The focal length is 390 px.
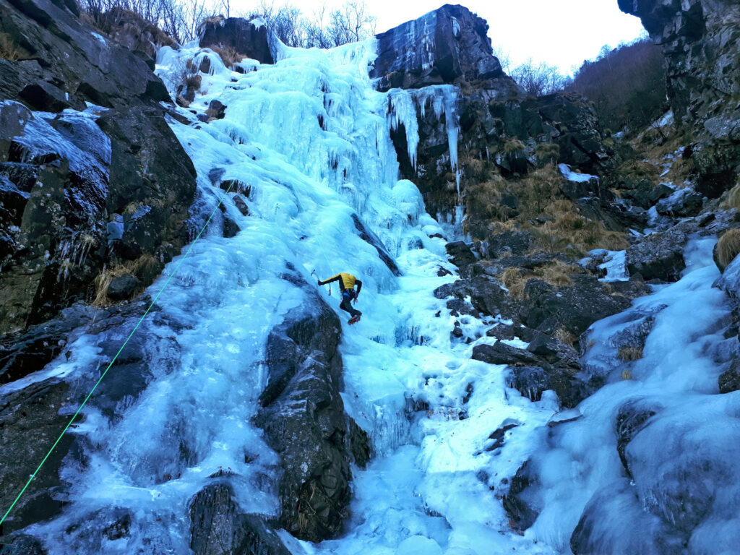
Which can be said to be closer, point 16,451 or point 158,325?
point 16,451

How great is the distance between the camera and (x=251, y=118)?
14781mm

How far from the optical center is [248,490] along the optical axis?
401 cm

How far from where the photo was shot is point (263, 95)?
15.7m

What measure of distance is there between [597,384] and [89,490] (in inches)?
238

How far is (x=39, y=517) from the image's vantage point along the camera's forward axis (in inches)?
124

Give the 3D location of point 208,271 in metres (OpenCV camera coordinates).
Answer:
(-2.65, -0.10, 6.43)

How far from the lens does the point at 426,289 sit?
10297 millimetres

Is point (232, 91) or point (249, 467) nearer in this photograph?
point (249, 467)

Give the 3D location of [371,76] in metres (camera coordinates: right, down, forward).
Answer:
(0.06, -11.26, 21.94)

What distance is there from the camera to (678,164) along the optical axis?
644 inches

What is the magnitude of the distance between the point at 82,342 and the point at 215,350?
149 centimetres

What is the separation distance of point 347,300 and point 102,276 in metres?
4.11

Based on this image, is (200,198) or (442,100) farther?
(442,100)

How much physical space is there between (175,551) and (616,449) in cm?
418

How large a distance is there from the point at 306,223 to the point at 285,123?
6.59 m

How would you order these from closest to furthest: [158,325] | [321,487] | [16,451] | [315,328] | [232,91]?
1. [16,451]
2. [321,487]
3. [158,325]
4. [315,328]
5. [232,91]

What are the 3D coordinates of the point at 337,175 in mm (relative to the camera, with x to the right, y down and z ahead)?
(-1176, -3631, 14023)

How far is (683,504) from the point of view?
9.23ft

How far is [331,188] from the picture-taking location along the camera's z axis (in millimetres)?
13734

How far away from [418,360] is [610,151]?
618 inches

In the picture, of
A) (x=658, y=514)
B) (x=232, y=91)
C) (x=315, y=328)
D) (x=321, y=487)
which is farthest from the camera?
(x=232, y=91)

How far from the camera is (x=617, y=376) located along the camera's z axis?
5.33m
